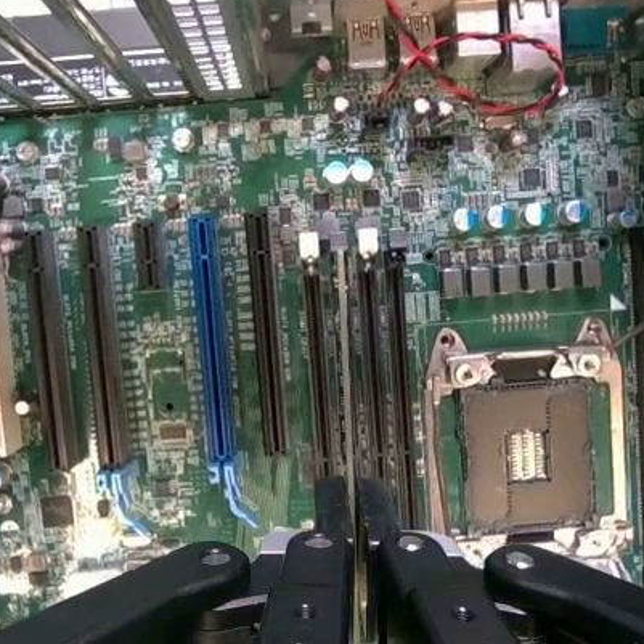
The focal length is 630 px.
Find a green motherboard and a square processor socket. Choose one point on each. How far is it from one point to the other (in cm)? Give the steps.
Green motherboard: pixel (211, 362), depth ≈ 23.7 cm
Square processor socket: pixel (529, 432), depth ≈ 24.4 cm
Gap in the image plane ≈ 12.5 cm
Depth gap = 24.4 - 23.7 = 0.7 cm
Straight-line distance = sqrt(gap in the image plane^2 + depth gap^2) = sqrt(12.5^2 + 0.7^2) = 12.5 cm
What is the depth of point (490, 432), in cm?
24.4
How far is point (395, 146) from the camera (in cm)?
23.8
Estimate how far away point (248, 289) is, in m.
0.241
